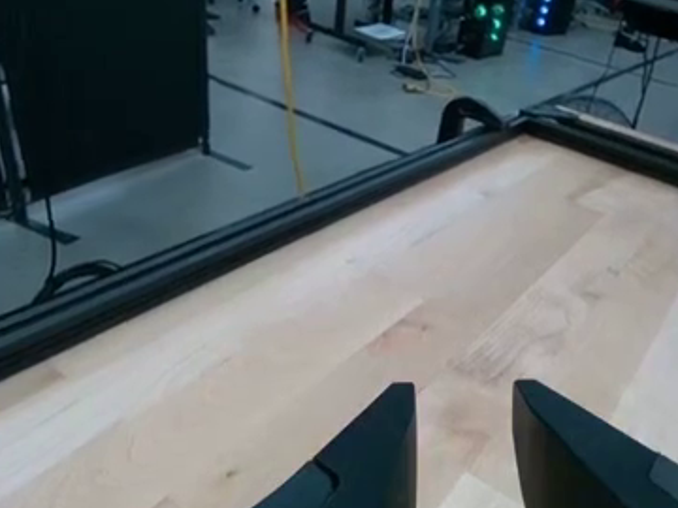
The distance from the camera to the spot at (115, 38) is 2.30 meters.
The distance between the camera and the spot at (119, 143) comes out to 2.42 meters.
The distance between the camera and the spot at (635, 251) comes out to 0.52 meters.
The camera sees the spot at (68, 318) at a depth of 0.36 meters.
From the viewpoint of this photo, the spot at (464, 32) is 4.48 meters away.
Comparing how far the spot at (592, 66) and the spot at (63, 70) are from the camera, the farther is the spot at (592, 66).
